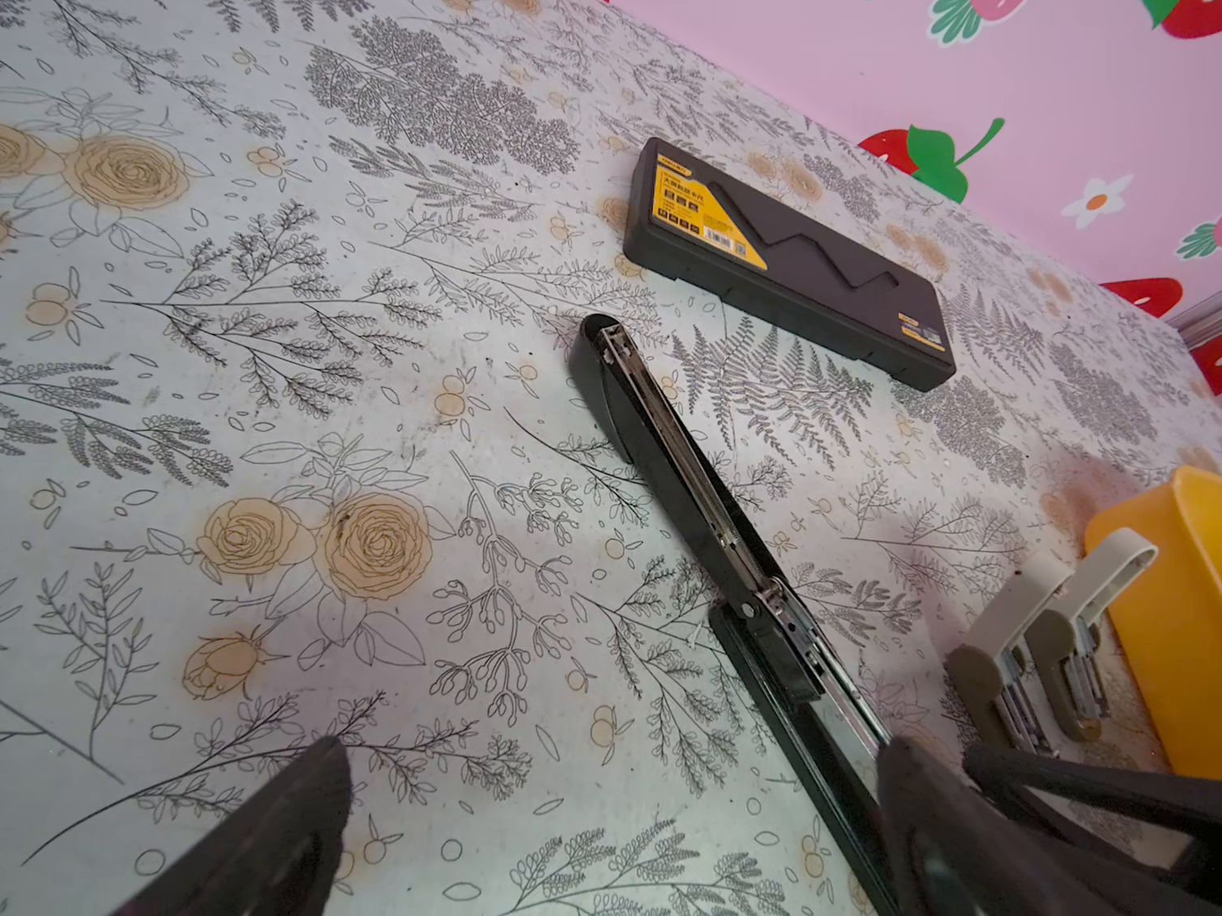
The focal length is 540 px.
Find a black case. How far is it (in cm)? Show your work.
Pixel: (788, 268)
Endpoints: (630, 191), (955, 362)
Apparent span = √((955 - 630)² + (362 - 191)²) = 367 px
Physical span ≈ 25.2 cm
Distance = focal length · physical span / apparent span = 540 · 25.2 / 367 = 37.1 cm
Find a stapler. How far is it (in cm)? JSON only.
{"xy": [671, 451], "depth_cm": 24.6}
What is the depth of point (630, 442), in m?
0.261
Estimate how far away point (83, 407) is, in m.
0.185
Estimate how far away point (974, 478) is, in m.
0.377
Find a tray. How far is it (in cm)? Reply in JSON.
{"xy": [1207, 618], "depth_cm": 31.5}
